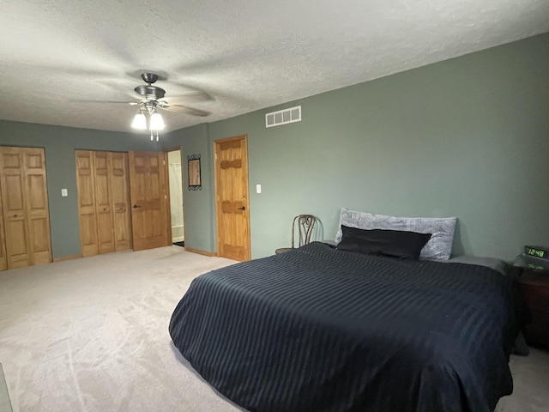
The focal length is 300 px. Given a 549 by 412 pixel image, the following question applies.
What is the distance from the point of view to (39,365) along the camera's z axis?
7.18 feet

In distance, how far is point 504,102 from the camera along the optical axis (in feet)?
8.25

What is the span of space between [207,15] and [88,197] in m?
4.82

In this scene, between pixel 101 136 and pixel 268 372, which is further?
pixel 101 136

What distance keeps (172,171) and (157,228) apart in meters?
1.60

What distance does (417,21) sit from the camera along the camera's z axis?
206 cm

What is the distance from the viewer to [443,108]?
2.81 m

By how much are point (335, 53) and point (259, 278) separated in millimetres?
1970

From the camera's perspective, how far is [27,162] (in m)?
4.87

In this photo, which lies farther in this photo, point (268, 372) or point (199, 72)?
point (199, 72)

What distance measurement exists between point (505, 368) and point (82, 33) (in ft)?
10.5

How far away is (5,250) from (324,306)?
5463mm

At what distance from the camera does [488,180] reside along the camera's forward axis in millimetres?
2617

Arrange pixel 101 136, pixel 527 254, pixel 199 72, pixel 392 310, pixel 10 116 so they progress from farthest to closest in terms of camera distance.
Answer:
pixel 101 136
pixel 10 116
pixel 199 72
pixel 527 254
pixel 392 310

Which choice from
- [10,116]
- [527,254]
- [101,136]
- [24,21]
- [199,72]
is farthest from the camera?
[101,136]

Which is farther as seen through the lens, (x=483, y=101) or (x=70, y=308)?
(x=70, y=308)

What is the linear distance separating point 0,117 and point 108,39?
3675 millimetres

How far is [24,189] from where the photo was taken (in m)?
4.84

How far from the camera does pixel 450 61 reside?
9.00 feet

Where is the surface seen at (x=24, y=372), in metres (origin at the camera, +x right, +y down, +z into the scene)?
(-1.76, 1.18, 2.10)

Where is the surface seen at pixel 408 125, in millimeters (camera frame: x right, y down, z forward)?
(1367, -817, 3033)

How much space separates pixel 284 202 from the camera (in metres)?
4.25

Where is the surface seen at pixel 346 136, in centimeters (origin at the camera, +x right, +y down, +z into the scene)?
(85, -82, 351)
